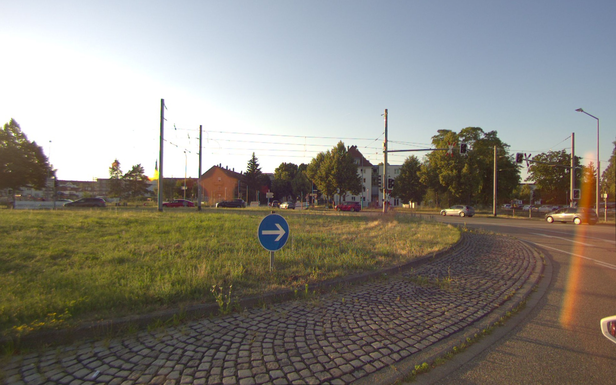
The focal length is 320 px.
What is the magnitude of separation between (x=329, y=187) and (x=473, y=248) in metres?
52.4

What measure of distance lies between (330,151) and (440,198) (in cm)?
2354

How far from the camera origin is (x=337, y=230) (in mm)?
11380

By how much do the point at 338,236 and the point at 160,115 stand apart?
20.6m

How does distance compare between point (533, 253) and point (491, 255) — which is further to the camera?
point (533, 253)

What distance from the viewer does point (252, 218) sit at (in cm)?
1456

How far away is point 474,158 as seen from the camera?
47.4 m

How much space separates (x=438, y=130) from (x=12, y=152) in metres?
73.0

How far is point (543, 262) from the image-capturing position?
7367 millimetres

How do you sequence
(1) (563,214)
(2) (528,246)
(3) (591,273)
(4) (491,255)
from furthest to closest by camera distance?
(1) (563,214) → (2) (528,246) → (4) (491,255) → (3) (591,273)

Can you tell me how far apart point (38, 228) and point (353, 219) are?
1270 centimetres

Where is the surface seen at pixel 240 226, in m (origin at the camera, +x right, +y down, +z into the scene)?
(-2.46, 1.07, 11.15)

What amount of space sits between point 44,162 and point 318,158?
2049 inches

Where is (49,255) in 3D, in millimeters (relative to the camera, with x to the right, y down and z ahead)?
(-4846, 1092, 5880)

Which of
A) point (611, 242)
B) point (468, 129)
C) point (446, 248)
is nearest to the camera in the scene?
point (446, 248)

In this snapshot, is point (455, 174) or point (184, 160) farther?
point (184, 160)

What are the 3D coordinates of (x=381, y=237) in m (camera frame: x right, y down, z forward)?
(2.26, 1.29, 9.98)

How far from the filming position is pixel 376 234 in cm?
1073

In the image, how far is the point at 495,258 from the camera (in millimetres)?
7459

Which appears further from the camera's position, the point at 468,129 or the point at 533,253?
the point at 468,129

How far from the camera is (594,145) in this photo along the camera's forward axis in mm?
30184

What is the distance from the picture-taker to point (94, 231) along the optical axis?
9.12 meters

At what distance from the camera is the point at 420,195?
5972 cm
